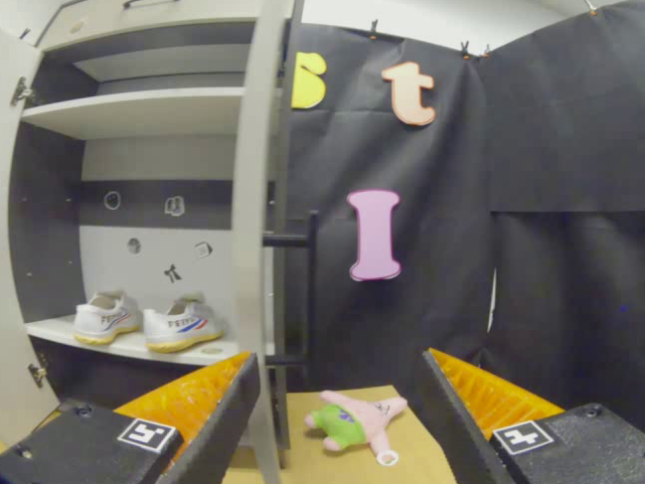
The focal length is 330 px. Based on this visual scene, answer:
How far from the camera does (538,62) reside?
636 millimetres

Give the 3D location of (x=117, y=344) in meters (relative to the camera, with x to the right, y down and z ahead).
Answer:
(-0.347, 0.197, 0.431)

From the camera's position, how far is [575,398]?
590 mm

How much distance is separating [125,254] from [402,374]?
38.49 inches

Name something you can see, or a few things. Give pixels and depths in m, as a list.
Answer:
- shoes (106, 318): 0.426 m

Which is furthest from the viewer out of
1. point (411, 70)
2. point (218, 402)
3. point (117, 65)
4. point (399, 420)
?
point (411, 70)

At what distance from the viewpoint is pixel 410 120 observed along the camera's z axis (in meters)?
0.938

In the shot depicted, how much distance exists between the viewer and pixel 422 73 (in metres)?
0.918

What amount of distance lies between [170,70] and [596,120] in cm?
104.1

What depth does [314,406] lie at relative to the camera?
0.838 metres

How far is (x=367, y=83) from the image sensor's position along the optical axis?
3.036 feet

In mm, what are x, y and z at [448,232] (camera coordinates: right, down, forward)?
(408, -35, 975)

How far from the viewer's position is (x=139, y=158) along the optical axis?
619 millimetres

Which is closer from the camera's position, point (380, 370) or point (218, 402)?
point (218, 402)

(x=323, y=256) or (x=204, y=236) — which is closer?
(x=204, y=236)

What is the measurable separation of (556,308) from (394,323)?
0.527 metres

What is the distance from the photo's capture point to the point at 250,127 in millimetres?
159

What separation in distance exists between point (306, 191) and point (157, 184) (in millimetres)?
448
